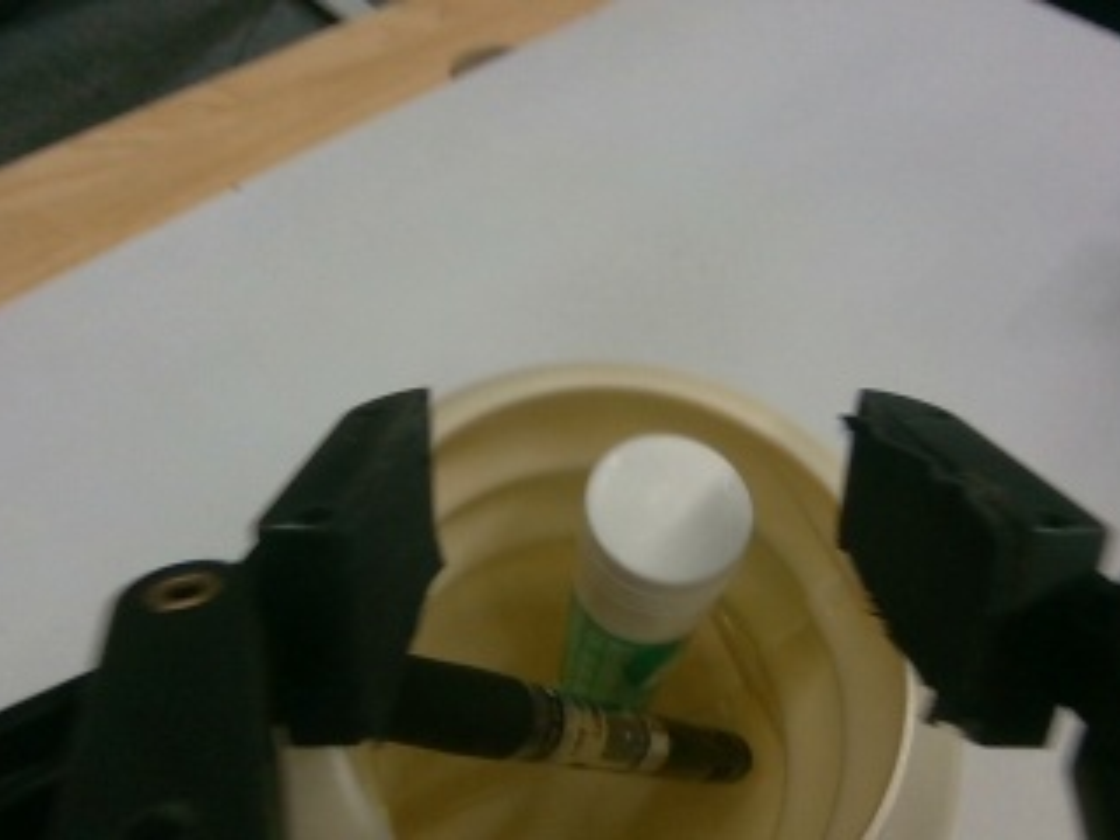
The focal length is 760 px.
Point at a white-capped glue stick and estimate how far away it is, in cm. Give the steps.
Location: (666, 533)
Opposite edges: (584, 563), (726, 581)
Apparent size = sqrt((726 - 584)**2 + (581 - 563)**2) = 143 px
Actual size ~ 2.1 cm
Depth = focal length * actual size / apparent size = 760 * 2.1 / 143 = 11.2 cm
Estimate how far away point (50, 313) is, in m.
0.249
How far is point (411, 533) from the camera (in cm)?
8.6
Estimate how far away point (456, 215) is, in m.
0.289
